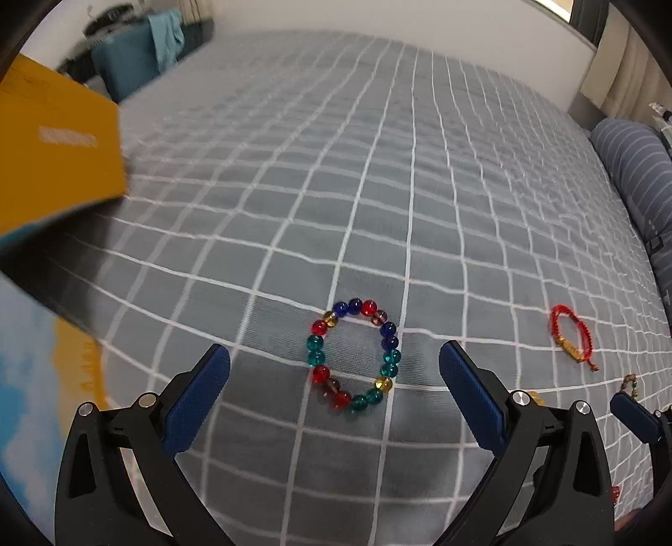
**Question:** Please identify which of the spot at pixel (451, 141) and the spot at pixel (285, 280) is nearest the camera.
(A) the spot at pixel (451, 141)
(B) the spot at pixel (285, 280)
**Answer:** B

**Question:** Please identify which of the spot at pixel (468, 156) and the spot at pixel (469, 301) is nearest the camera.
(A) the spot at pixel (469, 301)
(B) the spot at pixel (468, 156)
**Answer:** A

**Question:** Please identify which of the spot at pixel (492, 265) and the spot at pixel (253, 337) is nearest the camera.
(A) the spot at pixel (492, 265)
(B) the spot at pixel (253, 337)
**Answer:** B

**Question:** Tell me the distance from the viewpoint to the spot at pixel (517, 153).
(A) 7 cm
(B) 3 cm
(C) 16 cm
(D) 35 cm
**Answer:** D

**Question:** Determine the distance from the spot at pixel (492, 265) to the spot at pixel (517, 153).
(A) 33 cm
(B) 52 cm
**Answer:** A

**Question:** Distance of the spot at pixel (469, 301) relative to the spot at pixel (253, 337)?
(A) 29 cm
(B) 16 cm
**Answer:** B

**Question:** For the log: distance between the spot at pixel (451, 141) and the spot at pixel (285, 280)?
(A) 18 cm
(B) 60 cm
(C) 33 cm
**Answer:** C

